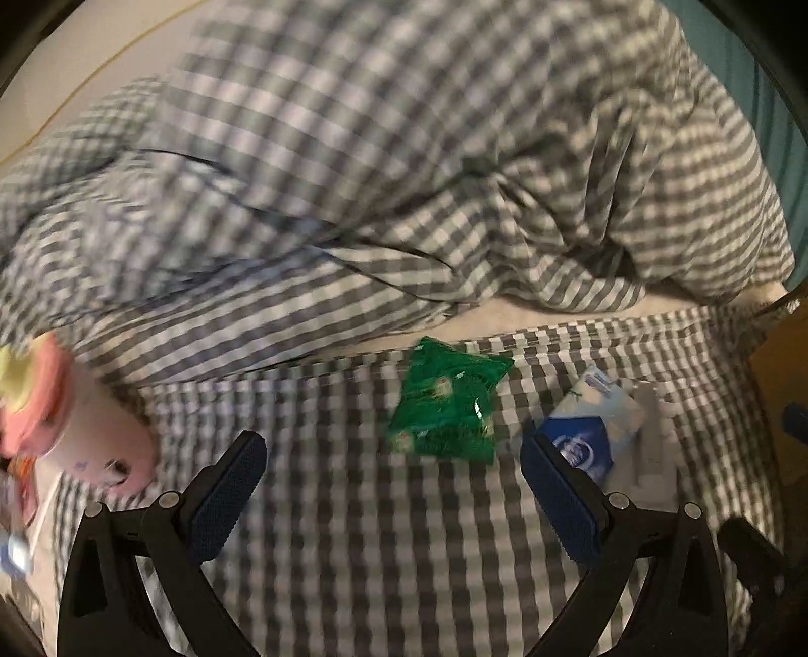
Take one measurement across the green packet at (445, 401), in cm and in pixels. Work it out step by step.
True size ~ 6.1 cm
Opposite edges: (400, 392), (493, 412)
Size in pixels = sqrt((493 - 400)**2 + (412 - 392)**2) = 95 px
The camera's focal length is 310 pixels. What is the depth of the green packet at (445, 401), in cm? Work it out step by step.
Distance from the camera = focal length * true size / size in pixels = 310 * 6.1 / 95 = 19.9 cm
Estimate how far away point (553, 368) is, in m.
0.20
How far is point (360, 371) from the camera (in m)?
0.21
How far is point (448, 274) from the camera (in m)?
0.21
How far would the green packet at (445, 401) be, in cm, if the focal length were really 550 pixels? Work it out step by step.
Distance from the camera = focal length * true size / size in pixels = 550 * 6.1 / 95 = 35.3 cm
